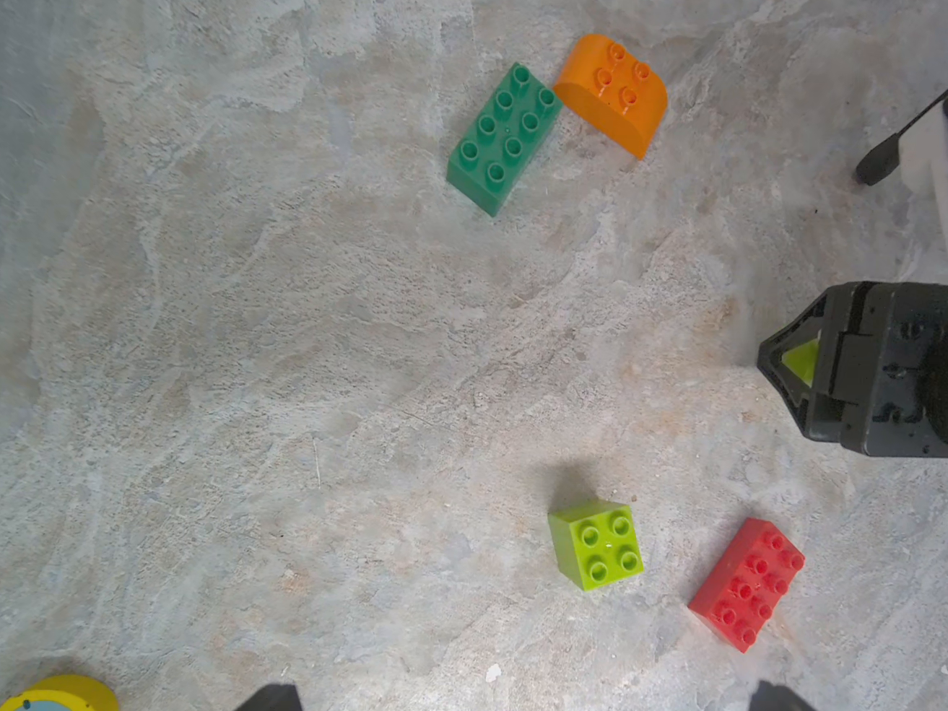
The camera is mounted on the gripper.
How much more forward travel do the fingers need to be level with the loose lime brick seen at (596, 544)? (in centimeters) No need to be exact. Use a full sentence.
Along the gripper's pointing direction, the loose lime brick seen at (596, 544) lies ahead of the fingertips by 11 cm.

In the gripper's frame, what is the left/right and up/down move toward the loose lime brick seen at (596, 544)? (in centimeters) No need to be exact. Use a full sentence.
The in-plane displacement from the gripper axis to the loose lime brick seen at (596, 544) amounts to 3 cm to the right and 6 cm down.

